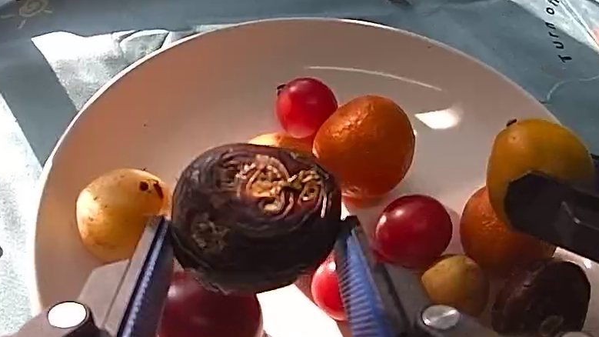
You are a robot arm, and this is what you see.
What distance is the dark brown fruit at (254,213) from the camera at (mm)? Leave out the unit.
111
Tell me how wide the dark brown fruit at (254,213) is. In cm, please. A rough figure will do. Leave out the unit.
4
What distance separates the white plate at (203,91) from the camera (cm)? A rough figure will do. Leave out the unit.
25
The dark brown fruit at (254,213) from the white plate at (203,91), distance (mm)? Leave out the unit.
141
